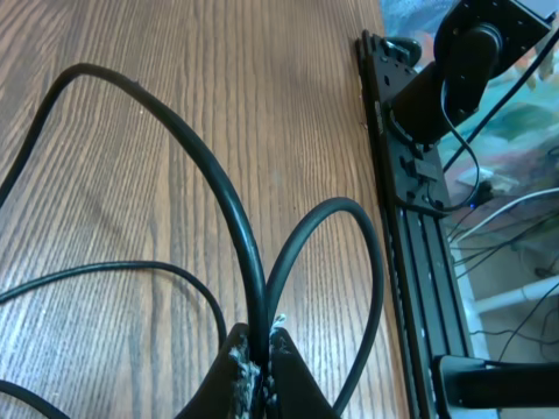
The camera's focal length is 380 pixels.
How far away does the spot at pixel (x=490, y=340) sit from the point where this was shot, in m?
1.533 meters
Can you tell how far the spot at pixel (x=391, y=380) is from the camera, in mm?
287 millimeters
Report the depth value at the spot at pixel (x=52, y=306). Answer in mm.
204 millimeters
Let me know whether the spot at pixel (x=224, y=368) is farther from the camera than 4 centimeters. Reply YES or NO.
YES
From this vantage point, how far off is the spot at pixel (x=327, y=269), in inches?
12.0 inches
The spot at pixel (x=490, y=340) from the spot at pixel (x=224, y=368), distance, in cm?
176.7 centimeters
